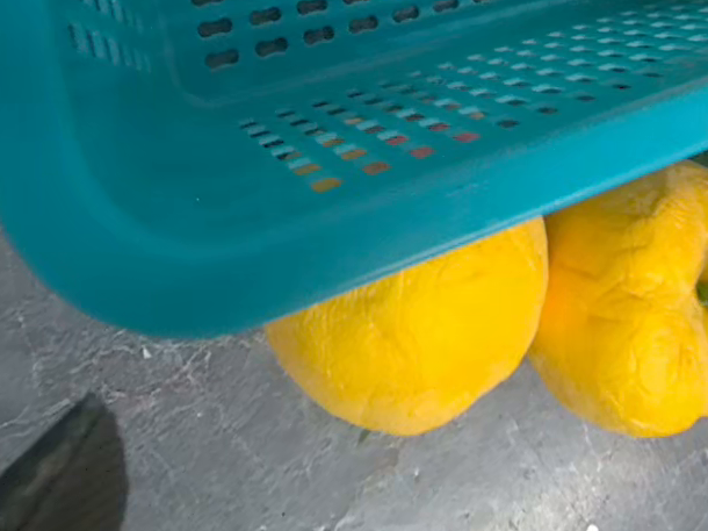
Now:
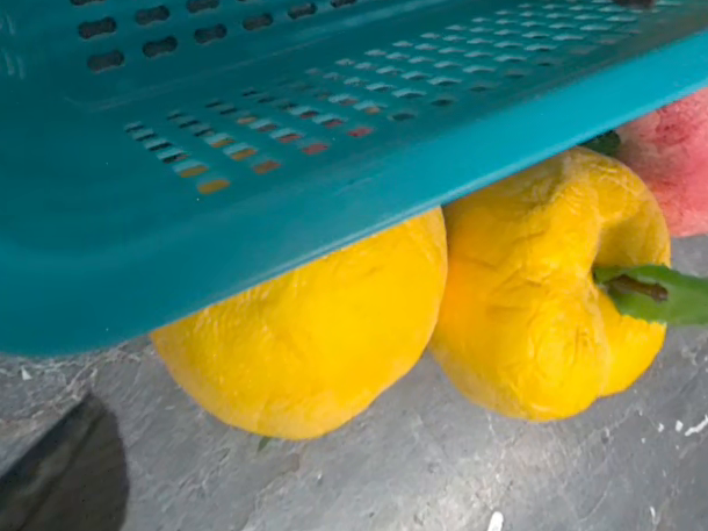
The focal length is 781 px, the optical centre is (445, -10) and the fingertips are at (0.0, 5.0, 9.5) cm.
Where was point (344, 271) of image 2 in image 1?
[448, 274]
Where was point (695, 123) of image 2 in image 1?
out of view
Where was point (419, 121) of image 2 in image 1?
[524, 128]
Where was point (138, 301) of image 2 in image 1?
[253, 291]
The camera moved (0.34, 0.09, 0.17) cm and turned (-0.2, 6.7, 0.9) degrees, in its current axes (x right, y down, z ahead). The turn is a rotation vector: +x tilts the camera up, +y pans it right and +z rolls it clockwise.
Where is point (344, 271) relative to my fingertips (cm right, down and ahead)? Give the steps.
Same point in image 1: (448, 274)
Lens distortion: small
Without the rotation = (448, 274) rotated by (0.2, -6.7, -0.9) degrees = (361, 273)
Shift in x = 361 − 344 = 17 px
Pixels from centre = 361 − 445 = -84 px
Depth = (focal length × move right − pixels from centre × move ahead) ÷ shift = (781 × 0.34 − (-84) × 0.17) ÷ 17 = (265.54 − (-14.28)) ÷ 17 = 279.82 ÷ 17 = 16.5 cm
Right of the camera ≈ -2.1 cm
Down from the camera ≈ 5.5 cm
Offset = (right, down, depth) − fingertips = (-2.1, 5.5, 16.5) − (0.0, 5.0, 9.5) = (-2.1, 0.5, 7.0) cm
Would closing now pinch that exact spot? no
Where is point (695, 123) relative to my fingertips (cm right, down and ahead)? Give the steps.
Same point in image 1: out of view, so can't triangulate
Depth ≈ 24.4 cm
Right of the camera ≈ 7.8 cm
Down from the camera ≈ 3.9 cm
Offset = (right, down, depth) − fingertips = (7.8, 3.9, 24.4) − (0.0, 5.0, 9.5) = (7.8, -1.1, 14.9) cm
Would closing now pinch that exact spot? no
